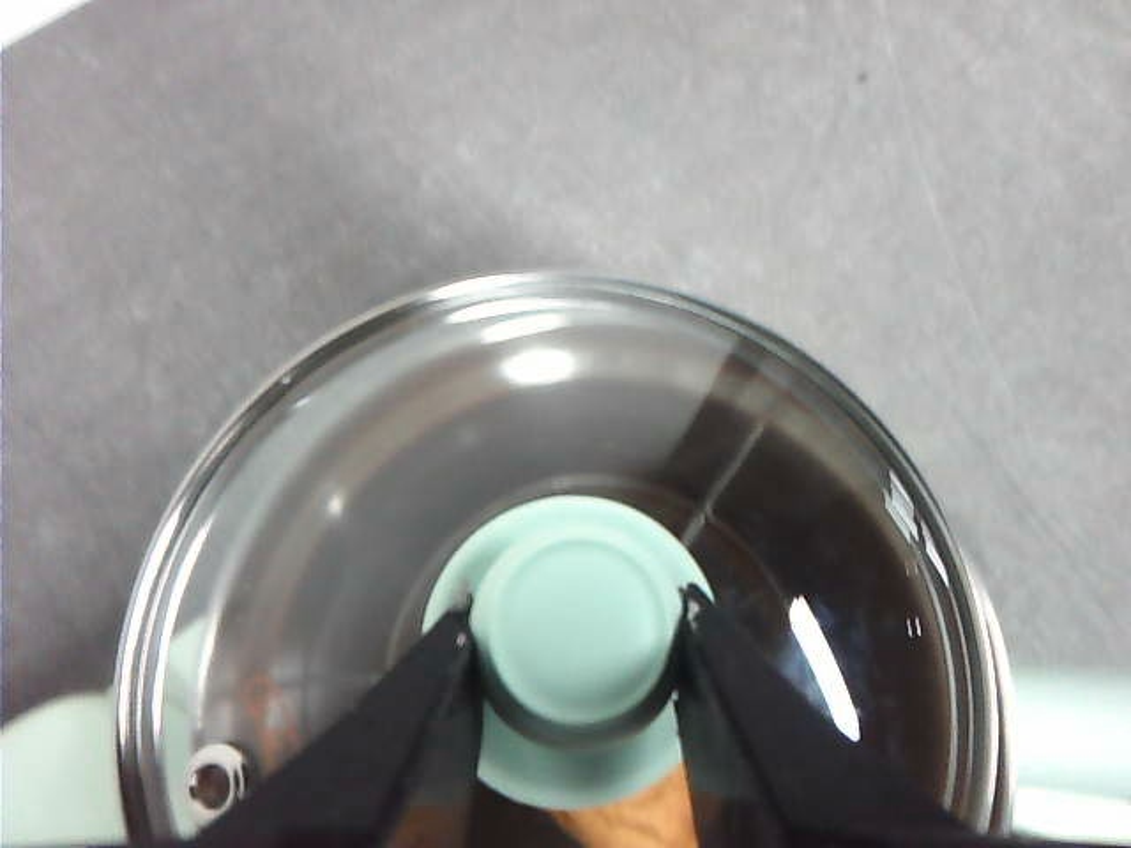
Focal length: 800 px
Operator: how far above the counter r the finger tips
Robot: about 179 millimetres
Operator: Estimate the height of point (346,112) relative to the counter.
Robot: about 0 millimetres
